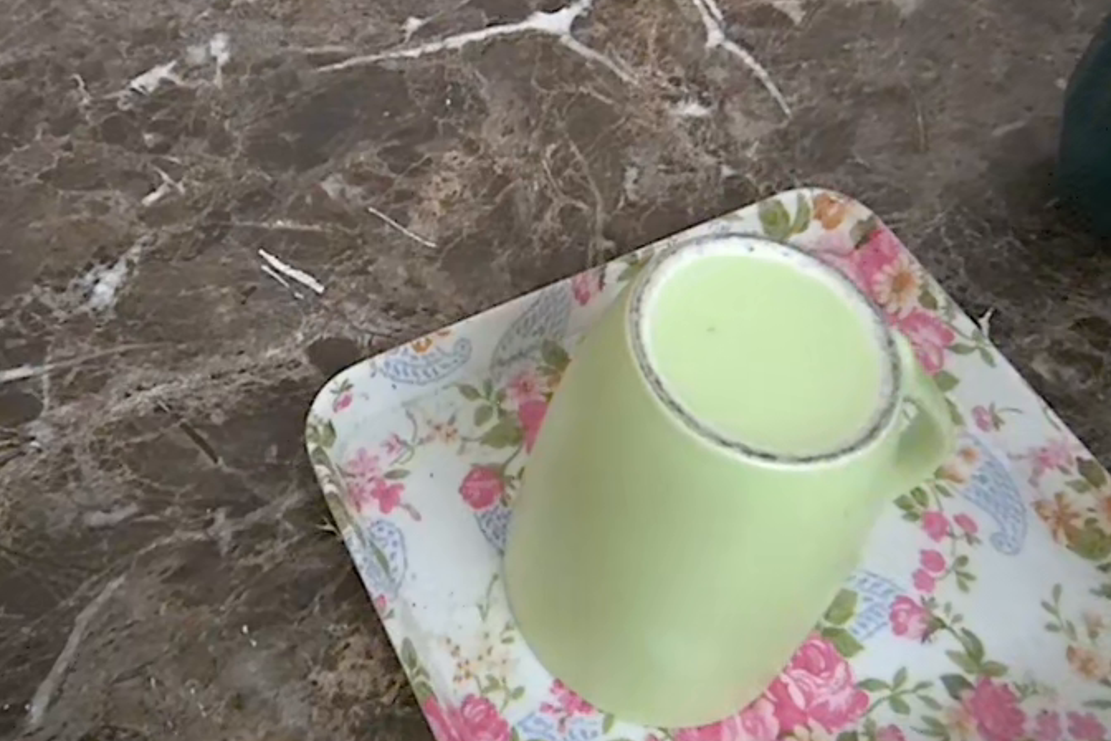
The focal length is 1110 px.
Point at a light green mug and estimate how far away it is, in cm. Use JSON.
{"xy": [748, 415], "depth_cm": 22.2}
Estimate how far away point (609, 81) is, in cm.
43.4
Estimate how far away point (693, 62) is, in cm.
44.5
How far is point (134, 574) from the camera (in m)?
0.30
